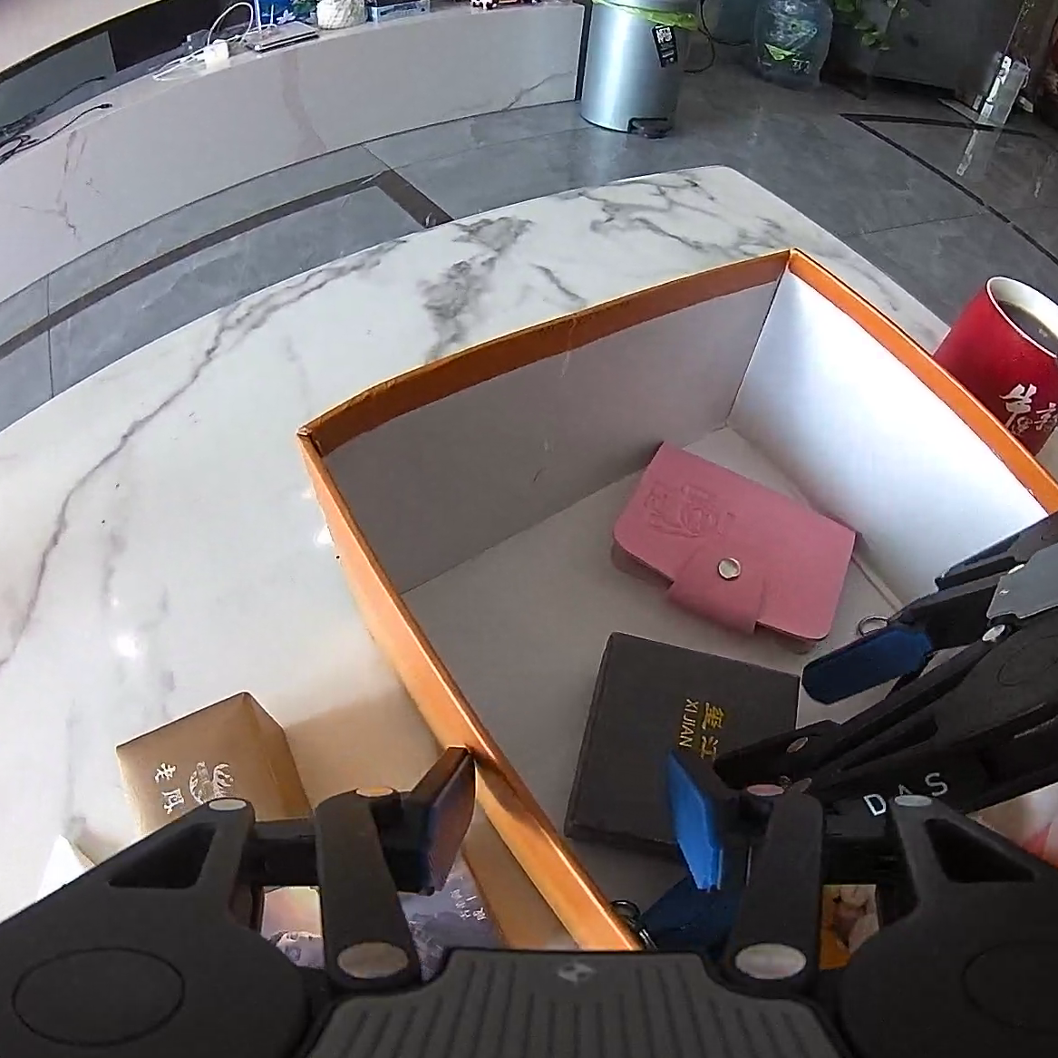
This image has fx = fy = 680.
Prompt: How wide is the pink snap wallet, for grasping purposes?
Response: Approximately 10.2 cm.

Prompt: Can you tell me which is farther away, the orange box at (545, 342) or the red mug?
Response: That's the red mug.

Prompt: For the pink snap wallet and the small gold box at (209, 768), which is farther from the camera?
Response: The pink snap wallet is the more distant one.

